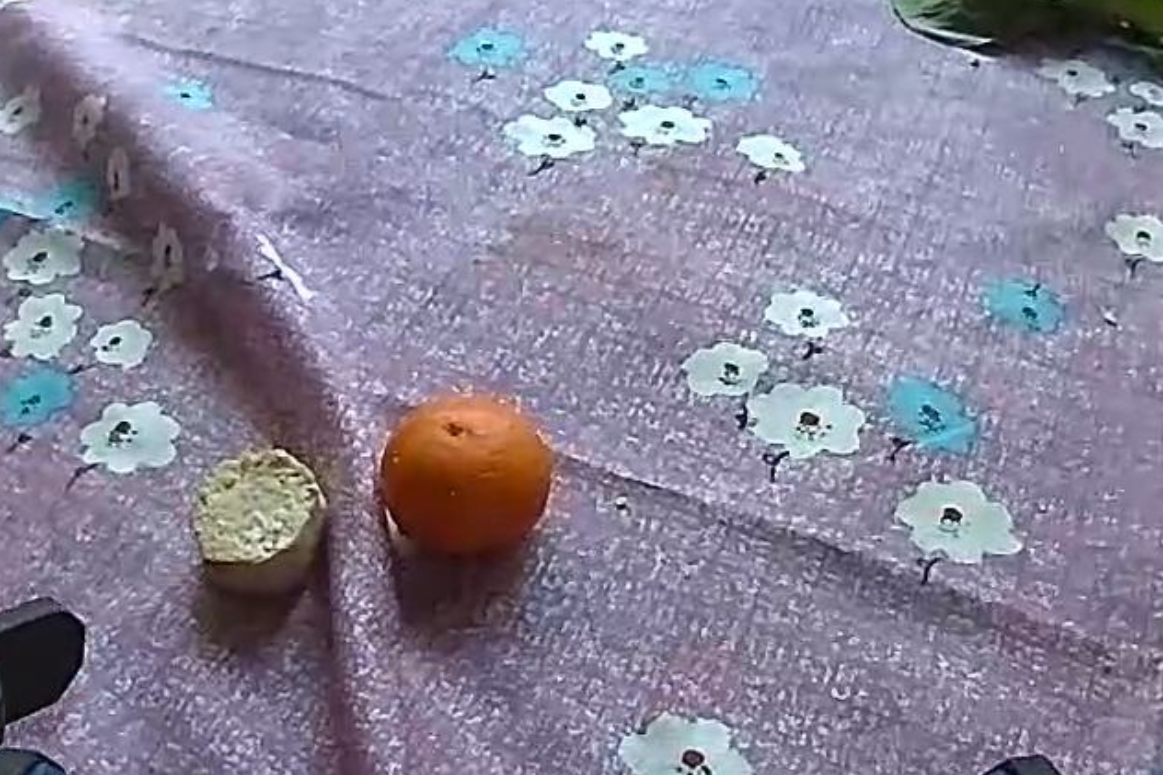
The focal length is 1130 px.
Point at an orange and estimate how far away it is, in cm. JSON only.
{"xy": [468, 470], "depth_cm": 22.2}
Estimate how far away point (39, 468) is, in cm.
26.1
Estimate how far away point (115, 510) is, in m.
0.250
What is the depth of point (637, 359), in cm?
27.1
